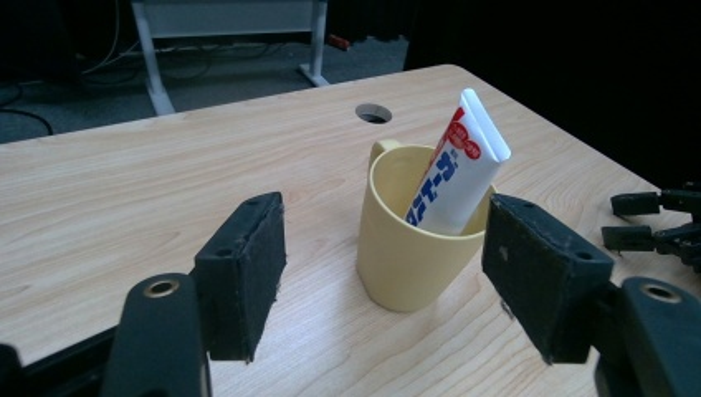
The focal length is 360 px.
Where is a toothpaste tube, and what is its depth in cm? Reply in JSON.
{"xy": [470, 153], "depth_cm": 18.0}
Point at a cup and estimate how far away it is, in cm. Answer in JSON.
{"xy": [412, 260], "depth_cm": 22.0}
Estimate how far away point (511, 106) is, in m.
0.552
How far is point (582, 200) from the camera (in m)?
0.411
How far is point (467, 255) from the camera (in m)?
0.220
